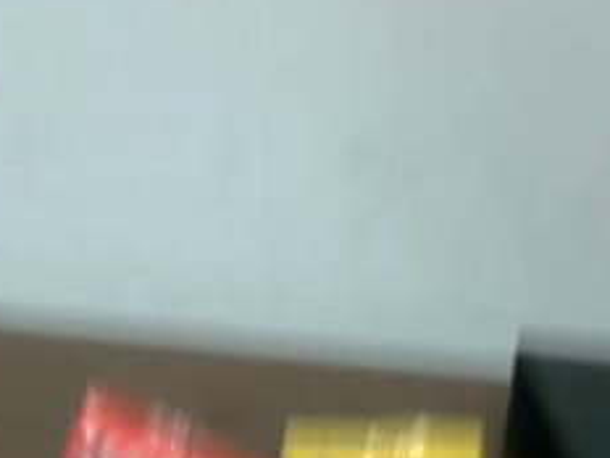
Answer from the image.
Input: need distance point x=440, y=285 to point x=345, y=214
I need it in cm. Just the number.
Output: 9.5
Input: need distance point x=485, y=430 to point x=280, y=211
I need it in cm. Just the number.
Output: 22.0
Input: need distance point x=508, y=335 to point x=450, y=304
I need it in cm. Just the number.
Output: 5.5
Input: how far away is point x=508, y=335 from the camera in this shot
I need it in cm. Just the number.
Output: 68.1
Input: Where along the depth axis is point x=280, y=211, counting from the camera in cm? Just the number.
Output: 65.4
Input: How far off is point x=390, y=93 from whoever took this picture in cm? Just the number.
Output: 62.8
